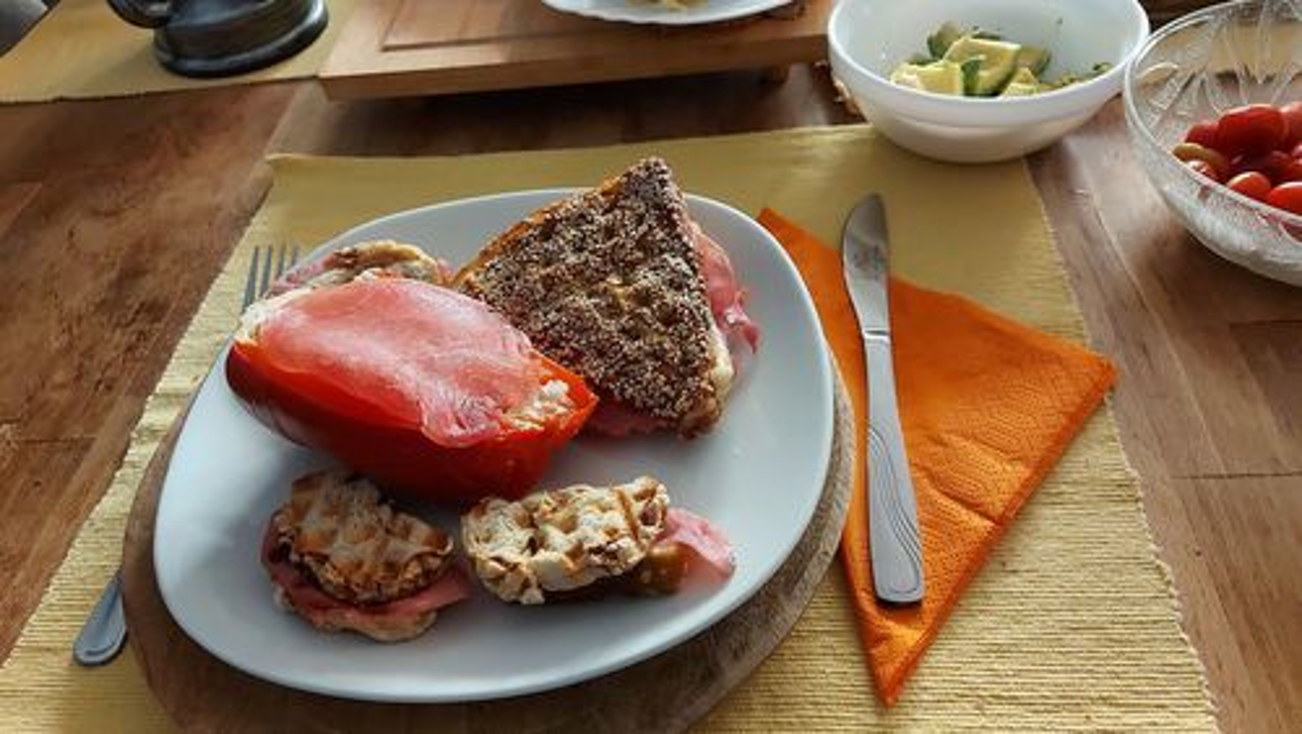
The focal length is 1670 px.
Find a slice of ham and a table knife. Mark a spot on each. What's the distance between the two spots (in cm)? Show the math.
Slice of ham: at (407, 355), depth ~ 60.5 cm
Table knife: at (884, 415), depth ~ 66.4 cm
Difference across the image ~ 18.2 cm
Depth difference = 66.4 - 60.5 = 5.9 cm
Straight-line distance = sqrt(difference across the image**2 + depth difference**2) = sqrt(18.2**2 + 5.9**2) = 19.1 cm
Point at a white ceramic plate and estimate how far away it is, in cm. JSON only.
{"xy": [483, 628], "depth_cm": 57.7}
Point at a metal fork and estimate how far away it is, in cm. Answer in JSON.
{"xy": [110, 599], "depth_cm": 63.8}
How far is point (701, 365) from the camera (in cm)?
63.0
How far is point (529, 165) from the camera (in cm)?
86.1
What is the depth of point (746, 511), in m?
0.60
